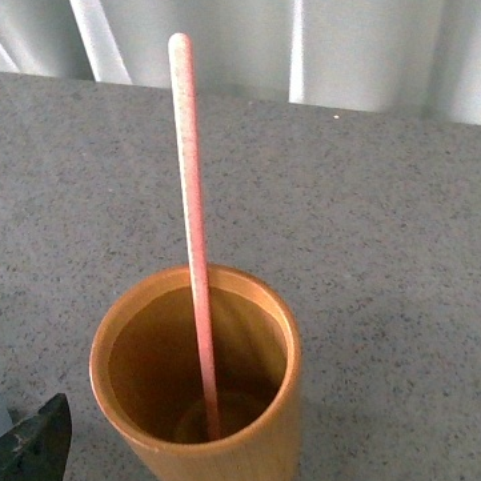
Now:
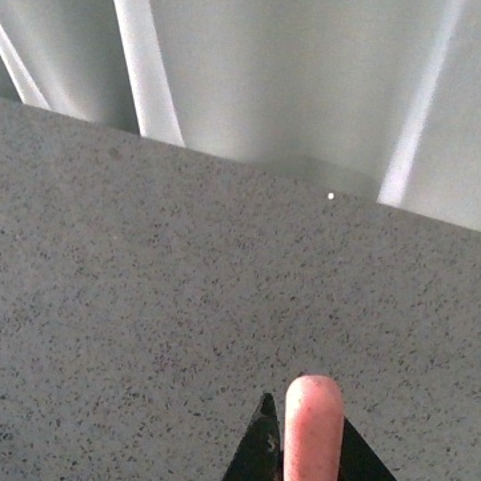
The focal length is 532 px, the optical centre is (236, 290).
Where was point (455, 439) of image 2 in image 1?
[350, 245]
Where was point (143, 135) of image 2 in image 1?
[97, 80]
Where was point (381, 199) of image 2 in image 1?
[290, 100]
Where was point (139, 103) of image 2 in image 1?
[91, 51]
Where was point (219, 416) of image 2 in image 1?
[177, 256]
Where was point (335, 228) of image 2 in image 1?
[255, 124]
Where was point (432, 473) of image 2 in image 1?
[334, 268]
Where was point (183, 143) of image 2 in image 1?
[130, 81]
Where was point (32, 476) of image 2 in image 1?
[44, 314]
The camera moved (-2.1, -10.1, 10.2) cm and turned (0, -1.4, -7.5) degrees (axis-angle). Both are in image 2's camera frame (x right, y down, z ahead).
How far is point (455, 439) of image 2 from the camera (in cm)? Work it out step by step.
In image 1: (350, 245)
Lens distortion: small
With the camera's turn undone = (350, 245) rotated by (0, 1.4, 7.5) degrees = (369, 261)
Disparity in y = 261 - 439 = -178 px
Pixels from centre = 261 - 290 = -29 px
Depth = (focal length × move down - pixels from centre × move ahead) / disparity = (532 × (-10.1) - (-29) × 10.2) / (-178) = (-5373.2 - (-295.8)) / (-178) = -5077.4 / (-178) = 28.5 cm
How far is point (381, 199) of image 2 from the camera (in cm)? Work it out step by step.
In image 1: (290, 100)
Lens distortion: small
With the camera's turn undone = (290, 100) rotated by (0, 1.4, 7.5) degrees = (328, 109)
Disparity in y = 109 - 199 = -90 px
Pixels from centre = 109 - 290 = -181 px
Depth = (focal length × move down - pixels from centre × move ahead) / disparity = (532 × (-10.1) - (-181) × 10.2) / (-90) = (-5373.2 - (-1846.2)) / (-90) = -3527 / (-90) = 39.2 cm
